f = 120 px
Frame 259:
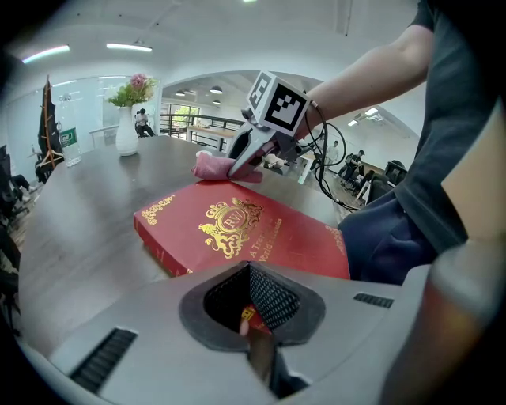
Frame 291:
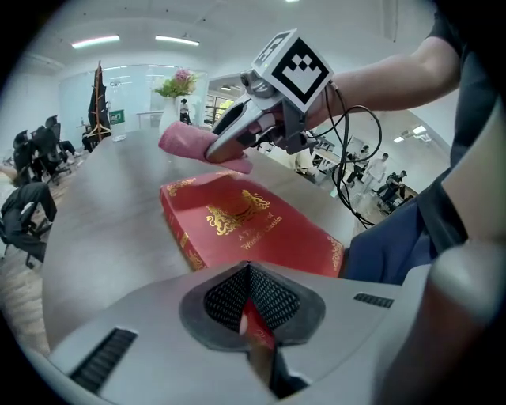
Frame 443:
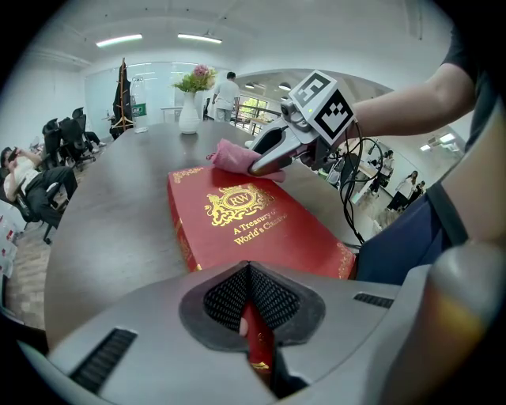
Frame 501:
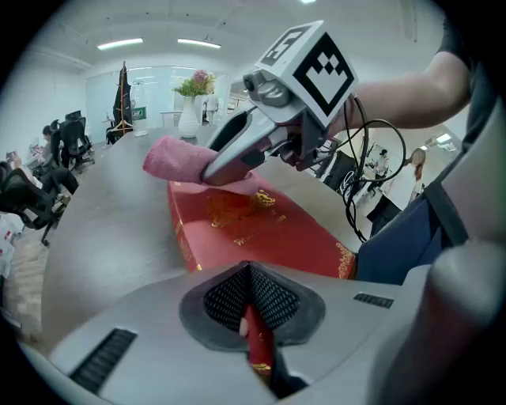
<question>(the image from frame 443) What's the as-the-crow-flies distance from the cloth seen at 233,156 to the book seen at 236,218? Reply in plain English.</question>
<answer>The distance from the cloth seen at 233,156 to the book seen at 236,218 is 4.1 in.</answer>
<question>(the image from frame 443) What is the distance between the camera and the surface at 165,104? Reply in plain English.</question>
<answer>The camera sees the surface at 165,104 at a depth of 105.9 in.</answer>
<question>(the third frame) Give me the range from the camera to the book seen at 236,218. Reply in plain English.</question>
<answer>Seen from the camera, the book seen at 236,218 lies at a depth of 5.7 in.</answer>
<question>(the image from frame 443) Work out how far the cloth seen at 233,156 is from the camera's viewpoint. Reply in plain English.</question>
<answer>Relative to the camera, the cloth seen at 233,156 sits at a depth of 7.3 in.</answer>
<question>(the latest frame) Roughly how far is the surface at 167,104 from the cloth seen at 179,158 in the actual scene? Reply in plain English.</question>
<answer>The vector from the surface at 167,104 to the cloth seen at 179,158 has a length of 191.5 in.</answer>
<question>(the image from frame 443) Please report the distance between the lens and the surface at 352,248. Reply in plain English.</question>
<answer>The surface at 352,248 lies at roughly 8.0 in from the camera.</answer>
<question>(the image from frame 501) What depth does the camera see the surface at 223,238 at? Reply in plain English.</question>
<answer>The photo places the surface at 223,238 at a depth of 4.9 in.</answer>
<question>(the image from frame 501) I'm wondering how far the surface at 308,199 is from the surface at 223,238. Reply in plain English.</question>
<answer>In the real scene, the surface at 223,238 and the surface at 308,199 are separated by 10.6 in, point to point.</answer>
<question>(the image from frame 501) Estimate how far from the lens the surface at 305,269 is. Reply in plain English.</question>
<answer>The range from the camera to the surface at 305,269 is 4.3 in.</answer>
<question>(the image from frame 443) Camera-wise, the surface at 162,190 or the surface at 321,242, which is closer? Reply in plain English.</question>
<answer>The nearer to the camera, of the surface at 162,190 and the surface at 321,242, is the surface at 321,242.</answer>
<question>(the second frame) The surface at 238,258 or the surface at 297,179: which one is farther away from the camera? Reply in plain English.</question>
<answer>Out of the surface at 238,258 and the surface at 297,179, the one further from the camera is the surface at 297,179.</answer>
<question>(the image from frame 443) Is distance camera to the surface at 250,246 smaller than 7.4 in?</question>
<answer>yes</answer>
